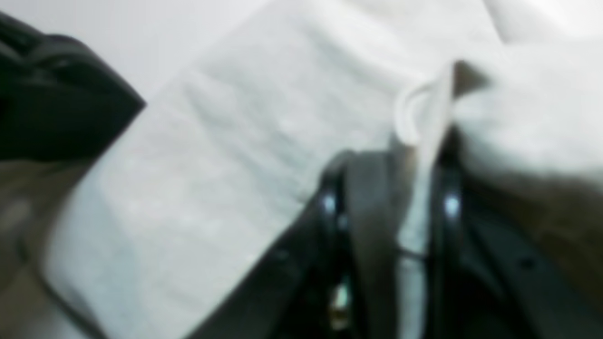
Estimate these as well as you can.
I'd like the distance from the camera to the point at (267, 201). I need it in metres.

0.172

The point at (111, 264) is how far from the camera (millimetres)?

175

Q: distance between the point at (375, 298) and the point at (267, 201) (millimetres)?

82

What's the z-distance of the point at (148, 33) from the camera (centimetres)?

21.1

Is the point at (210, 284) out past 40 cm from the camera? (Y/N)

N

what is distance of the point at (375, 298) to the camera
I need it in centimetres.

9.5

